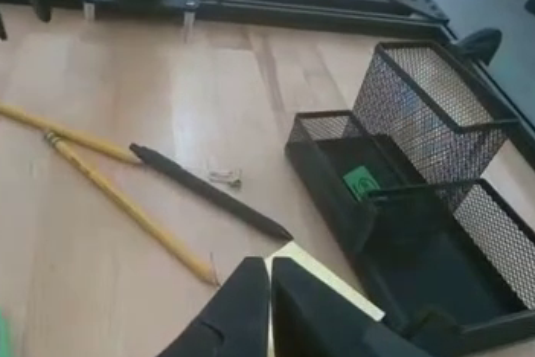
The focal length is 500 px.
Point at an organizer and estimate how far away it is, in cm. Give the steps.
Pixel: (473, 287)
Endpoints: (365, 76), (519, 341)
Span in pixels = √((519 - 365)² + (341 - 76)²) = 306 px
Real span ≈ 21.6 cm
Distance = focal length · real span / span in pixels = 500 · 21.6 / 306 = 35.3 cm
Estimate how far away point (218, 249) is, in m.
0.338
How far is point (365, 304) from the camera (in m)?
0.314
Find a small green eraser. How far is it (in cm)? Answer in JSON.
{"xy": [358, 176], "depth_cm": 39.1}
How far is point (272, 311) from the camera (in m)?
0.090
